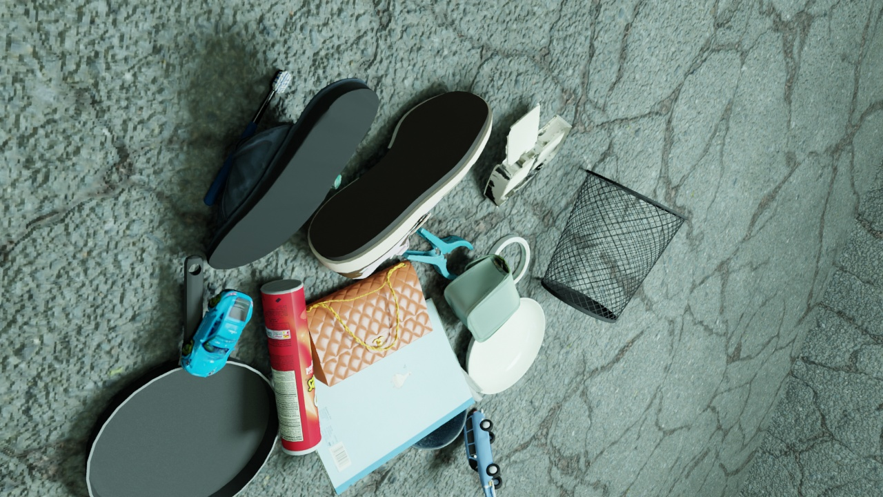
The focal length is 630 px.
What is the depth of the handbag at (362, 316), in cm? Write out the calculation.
Edge pixels: (311, 350), (423, 294)
Physical size across the view ≈ 16.8 cm
Size in pixels = sqrt((423 - 311)^2 + (350 - 294)^2) = 125 px
Distance from the camera = focal length * physical size / size in pixels = 630 * 16.8 / 125 = 84.7 cm
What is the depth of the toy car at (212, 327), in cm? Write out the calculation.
Edge pixels: (240, 291), (192, 375)
Physical size across the view ≈ 10.6 cm
Size in pixels = sqrt((240 - 192)^2 + (375 - 291)^2) = 97 px
Distance from the camera = focal length * physical size / size in pixels = 630 * 10.6 / 97 = 68.8 cm
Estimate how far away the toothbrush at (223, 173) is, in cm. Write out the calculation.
Edge pixels: (287, 71), (208, 206)
Physical size across the view ≈ 16.9 cm
Size in pixels = sqrt((287 - 208)^2 + (206 - 71)^2) = 156 px
Distance from the camera = focal length * physical size / size in pixels = 630 * 16.9 / 156 = 68.2 cm
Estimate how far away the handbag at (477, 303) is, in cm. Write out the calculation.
Edge pixels: (457, 317), (512, 273)
Physical size across the view ≈ 10.8 cm
Size in pixels = sqrt((512 - 457)^2 + (317 - 273)^2) = 70 px
Distance from the camera = focal length * physical size / size in pixels = 630 * 10.8 / 70 = 97.2 cm
